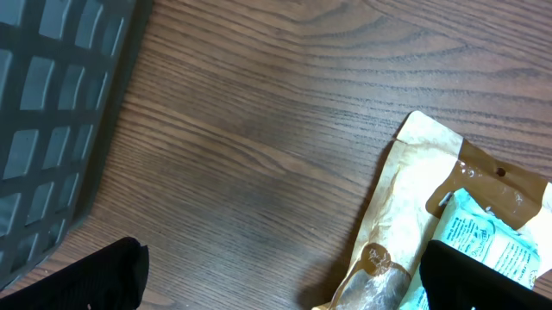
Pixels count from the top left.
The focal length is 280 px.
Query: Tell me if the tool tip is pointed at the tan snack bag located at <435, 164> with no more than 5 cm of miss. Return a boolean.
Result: false
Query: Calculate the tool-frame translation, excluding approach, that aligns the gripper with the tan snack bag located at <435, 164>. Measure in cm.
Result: 11.6 to the right, then 2.3 down
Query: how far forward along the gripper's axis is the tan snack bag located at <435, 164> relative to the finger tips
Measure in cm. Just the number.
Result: 11.0
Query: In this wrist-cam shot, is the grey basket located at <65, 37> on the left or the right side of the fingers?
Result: left
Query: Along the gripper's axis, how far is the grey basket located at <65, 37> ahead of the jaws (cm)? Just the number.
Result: 8.4
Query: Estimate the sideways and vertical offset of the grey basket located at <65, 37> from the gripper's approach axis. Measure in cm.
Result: 10.8 to the left, then 6.4 up
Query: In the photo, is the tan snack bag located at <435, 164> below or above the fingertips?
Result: above
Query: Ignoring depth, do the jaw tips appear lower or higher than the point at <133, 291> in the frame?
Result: higher
